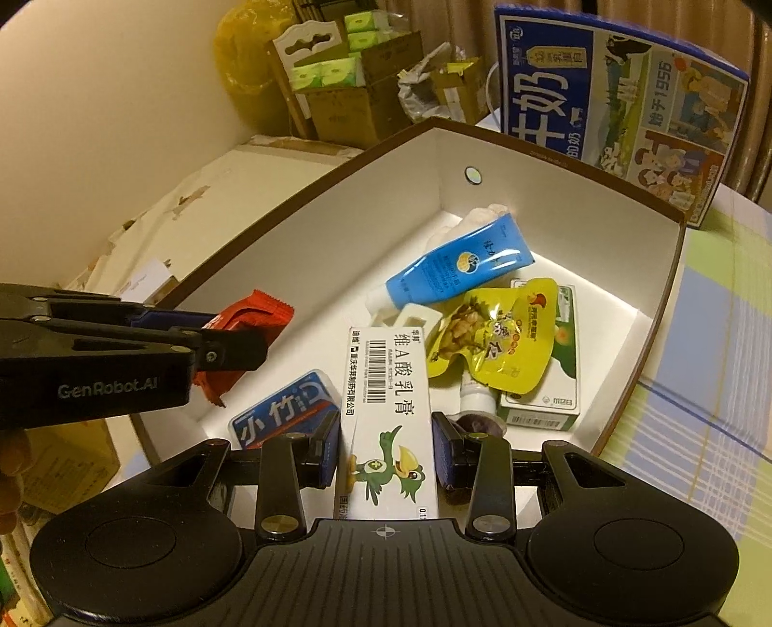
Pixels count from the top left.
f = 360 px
<question>To reach the blue tube, does the blue pack need to go left or right, judging by the image?</question>
<answer>Right.</answer>
<question>To end up at the green bird, should the green-white box at (x=555, y=386) be nudged left or right?</question>
<answer>Left.</answer>
<question>Looking at the blue pack, would the red packet have to come closer to the camera or go farther from it to end up there?</question>
<answer>Farther.</answer>
